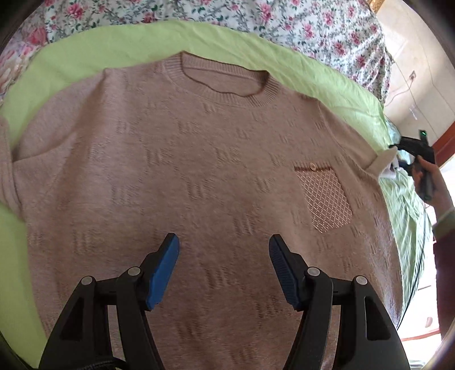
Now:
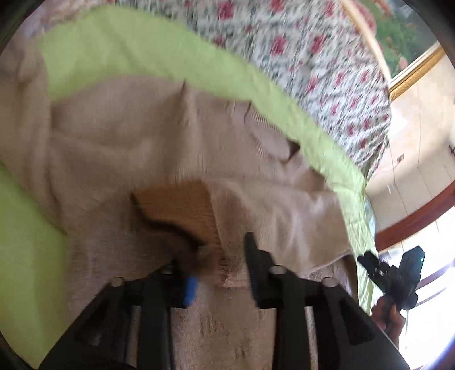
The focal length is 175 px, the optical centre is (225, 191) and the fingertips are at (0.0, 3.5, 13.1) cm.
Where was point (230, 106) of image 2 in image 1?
[160, 64]
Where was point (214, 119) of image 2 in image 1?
[142, 83]
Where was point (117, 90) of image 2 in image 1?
[49, 108]
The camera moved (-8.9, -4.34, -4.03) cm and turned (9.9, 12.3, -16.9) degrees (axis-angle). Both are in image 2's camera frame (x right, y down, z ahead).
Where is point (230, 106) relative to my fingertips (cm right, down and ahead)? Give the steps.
Same point in image 1: (160, 64)
Lens distortion: too large to triangulate
Depth ≈ 23.8 cm
Right of the camera ≈ 0.7 cm
Down from the camera ≈ -12.7 cm
Offset = (right, down, depth) - fingertips = (0.7, -12.7, 23.8) - (0.0, 3.5, 13.1) = (0.7, -16.2, 10.7) cm
Between the fingers? no
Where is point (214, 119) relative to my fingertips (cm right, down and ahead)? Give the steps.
Same point in image 1: (142, 83)
Lens distortion: too large to triangulate
Depth ≈ 21.5 cm
Right of the camera ≈ -1.5 cm
Down from the camera ≈ -9.5 cm
Offset = (right, down, depth) - fingertips = (-1.5, -9.5, 21.5) - (0.0, 3.5, 13.1) = (-1.5, -13.0, 8.4) cm
Between the fingers? no
